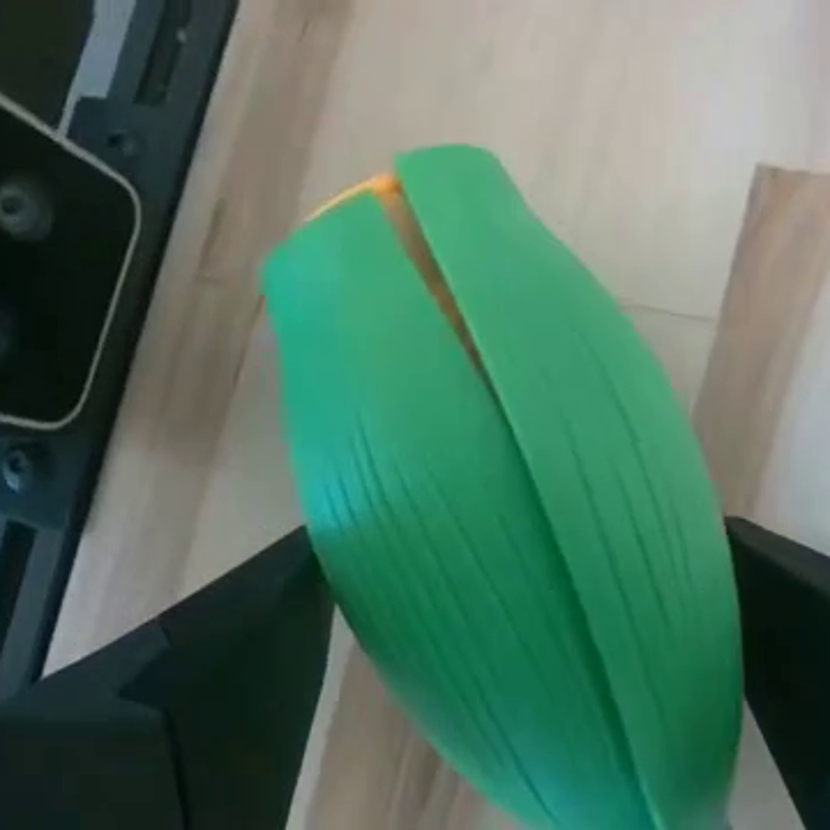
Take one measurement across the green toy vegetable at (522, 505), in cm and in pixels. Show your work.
Actual span ≈ 4.4 cm
Edge pixels: (328, 580), (691, 440)
Apparent span = sqrt((691 - 328)^2 + (580 - 440)^2) = 389 px
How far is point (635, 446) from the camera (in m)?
0.079
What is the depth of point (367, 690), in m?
0.119
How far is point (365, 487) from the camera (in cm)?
8.0
